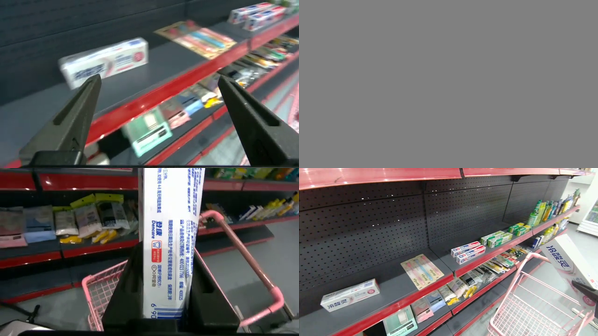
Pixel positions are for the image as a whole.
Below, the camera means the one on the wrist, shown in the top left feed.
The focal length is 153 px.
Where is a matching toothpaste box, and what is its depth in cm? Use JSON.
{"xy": [105, 60], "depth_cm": 34.7}
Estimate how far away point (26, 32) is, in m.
0.414
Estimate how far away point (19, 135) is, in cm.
26.9
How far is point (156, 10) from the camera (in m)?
0.603
